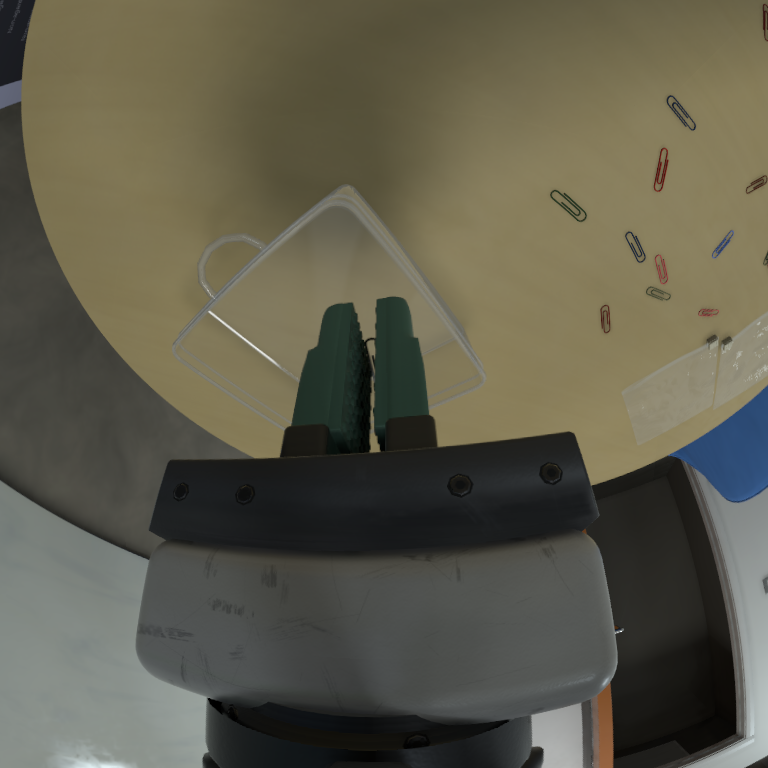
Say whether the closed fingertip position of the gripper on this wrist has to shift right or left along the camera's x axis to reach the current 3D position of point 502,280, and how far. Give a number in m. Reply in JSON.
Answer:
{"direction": "right", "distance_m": 0.076}

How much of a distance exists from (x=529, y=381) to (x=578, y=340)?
54mm

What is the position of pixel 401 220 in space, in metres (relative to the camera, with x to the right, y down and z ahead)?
(0.009, -0.086, 0.171)

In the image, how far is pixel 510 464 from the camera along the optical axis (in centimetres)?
6.3

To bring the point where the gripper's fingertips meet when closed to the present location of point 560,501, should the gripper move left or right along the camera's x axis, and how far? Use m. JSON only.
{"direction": "right", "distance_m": 0.036}

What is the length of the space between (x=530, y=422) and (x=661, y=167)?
246 millimetres

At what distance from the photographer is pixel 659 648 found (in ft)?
5.11

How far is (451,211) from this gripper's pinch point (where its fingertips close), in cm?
9.1

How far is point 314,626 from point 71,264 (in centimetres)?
27.5

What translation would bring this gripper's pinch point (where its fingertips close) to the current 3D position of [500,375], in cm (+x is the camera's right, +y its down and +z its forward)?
(9.5, 1.0, 13.3)

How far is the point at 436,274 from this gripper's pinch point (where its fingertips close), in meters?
0.09

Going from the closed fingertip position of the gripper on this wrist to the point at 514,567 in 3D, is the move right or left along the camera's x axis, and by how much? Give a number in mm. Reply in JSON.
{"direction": "right", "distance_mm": 25}

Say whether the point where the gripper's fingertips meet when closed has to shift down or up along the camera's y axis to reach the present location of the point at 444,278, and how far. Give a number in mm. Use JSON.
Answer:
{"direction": "up", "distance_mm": 46}

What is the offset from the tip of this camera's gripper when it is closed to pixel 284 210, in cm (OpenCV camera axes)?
(-4.9, -7.5, 3.4)

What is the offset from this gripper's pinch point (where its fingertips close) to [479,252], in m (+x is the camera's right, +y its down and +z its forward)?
(0.058, -0.058, 0.054)

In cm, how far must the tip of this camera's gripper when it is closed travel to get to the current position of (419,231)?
8.3

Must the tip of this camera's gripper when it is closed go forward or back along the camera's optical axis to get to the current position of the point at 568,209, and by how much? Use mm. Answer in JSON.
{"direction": "forward", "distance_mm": 28}

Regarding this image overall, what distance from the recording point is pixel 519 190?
0.15m

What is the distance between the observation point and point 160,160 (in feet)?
0.43

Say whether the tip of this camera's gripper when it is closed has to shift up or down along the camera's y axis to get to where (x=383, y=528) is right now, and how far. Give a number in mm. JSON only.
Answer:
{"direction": "down", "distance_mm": 42}
